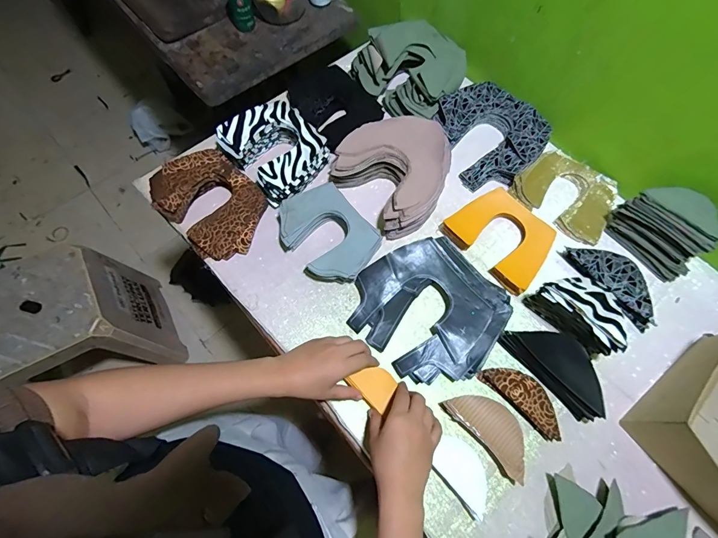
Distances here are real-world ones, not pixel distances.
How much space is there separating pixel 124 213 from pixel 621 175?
150.9 centimetres

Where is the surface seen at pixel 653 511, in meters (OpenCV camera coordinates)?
(0.365, 0.300, 0.453)

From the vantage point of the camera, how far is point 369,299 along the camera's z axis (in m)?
0.540

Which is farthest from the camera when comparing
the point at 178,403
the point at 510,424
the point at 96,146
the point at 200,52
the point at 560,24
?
the point at 96,146

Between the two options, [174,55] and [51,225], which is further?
[51,225]

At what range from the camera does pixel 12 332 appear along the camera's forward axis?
2.660ft

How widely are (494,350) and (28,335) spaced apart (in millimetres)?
984

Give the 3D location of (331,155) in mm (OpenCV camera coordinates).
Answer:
(-48, -196, 632)

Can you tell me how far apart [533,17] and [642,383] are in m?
0.570

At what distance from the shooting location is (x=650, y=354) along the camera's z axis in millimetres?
539

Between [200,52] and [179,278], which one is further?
[179,278]

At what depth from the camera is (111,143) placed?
4.775ft

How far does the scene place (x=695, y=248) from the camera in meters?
0.530

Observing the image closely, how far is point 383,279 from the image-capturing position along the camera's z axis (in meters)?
0.543

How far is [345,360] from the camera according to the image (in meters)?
0.455

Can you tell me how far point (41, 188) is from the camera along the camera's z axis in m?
1.386

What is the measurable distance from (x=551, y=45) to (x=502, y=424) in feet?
1.869

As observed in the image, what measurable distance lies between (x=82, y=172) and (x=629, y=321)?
1.746 m

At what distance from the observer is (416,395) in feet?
1.536

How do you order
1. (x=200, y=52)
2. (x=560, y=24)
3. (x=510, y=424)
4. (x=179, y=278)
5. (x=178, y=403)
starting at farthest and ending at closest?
(x=179, y=278) → (x=200, y=52) → (x=560, y=24) → (x=510, y=424) → (x=178, y=403)

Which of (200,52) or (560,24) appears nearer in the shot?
(560,24)

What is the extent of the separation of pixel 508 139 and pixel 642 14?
22.2 centimetres

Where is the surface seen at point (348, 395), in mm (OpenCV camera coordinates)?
(-13, 164, 471)
